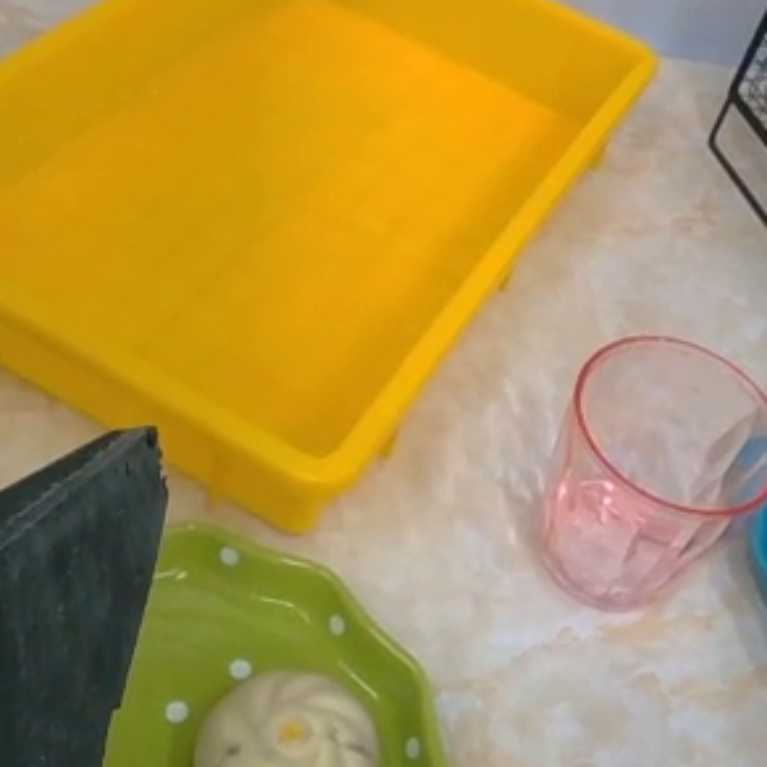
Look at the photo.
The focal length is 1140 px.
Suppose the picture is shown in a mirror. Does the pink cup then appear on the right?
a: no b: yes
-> a
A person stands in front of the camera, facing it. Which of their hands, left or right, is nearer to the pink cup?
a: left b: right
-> a
